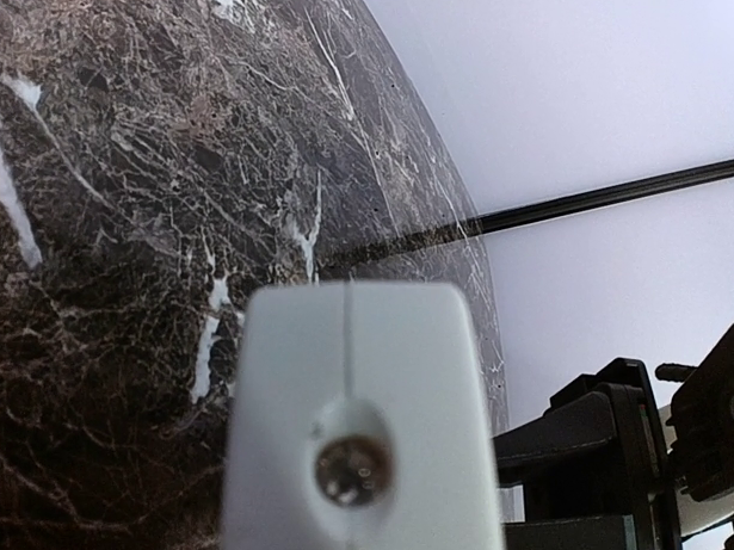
Q: What is the distance between the camera and the spot at x=651, y=229?
[1] 733 millimetres [2] 465 millimetres
A: [1]
Q: From where the camera sits, does the spot at x=71, y=548 lie nearer than the spot at x=680, y=444?
[1] Yes [2] No
A: [1]
Q: Work out whether the spot at x=26, y=65 or the spot at x=412, y=134 is the more distant one.
[1] the spot at x=26, y=65 [2] the spot at x=412, y=134
A: [2]
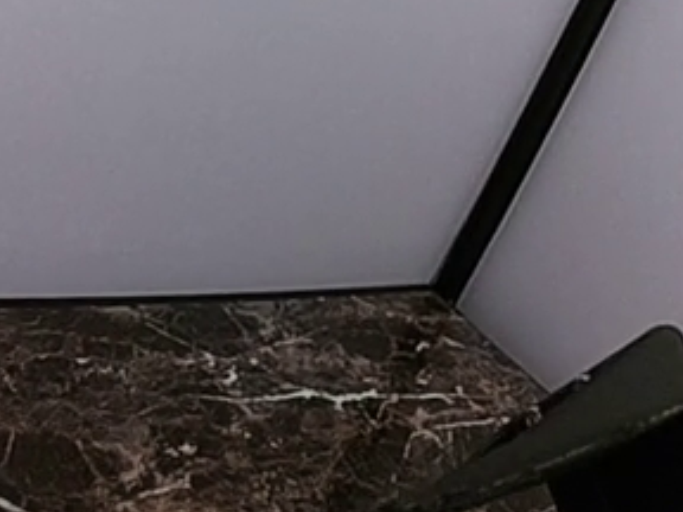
Q: What is the distance between the camera and the spot at x=492, y=397?
[1] 2972 millimetres [2] 820 millimetres [3] 430 millimetres [4] 1561 millimetres
A: [2]
Q: From where the camera sits, does the spot at x=466, y=387 lie nearer than the spot at x=349, y=453?
[1] No [2] Yes
A: [1]
Q: Work out whether the spot at x=96, y=221 or the spot at x=352, y=190 is the more distant one.
[1] the spot at x=352, y=190 [2] the spot at x=96, y=221
A: [1]
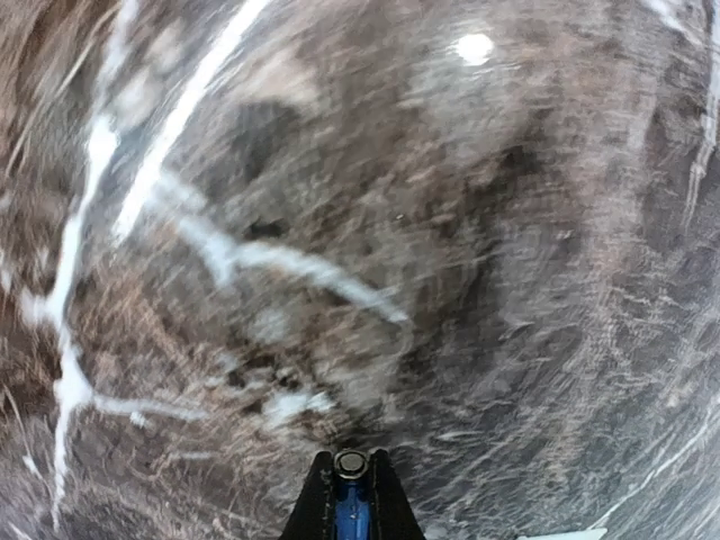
Q: What is the distance between the camera and the spot at x=258, y=123?
[1] 125 millimetres [2] 77 millimetres
A: [2]
Q: From where the camera sits, does the spot at x=204, y=127 lie nearer than the spot at x=419, y=473?
[1] No [2] Yes
A: [2]
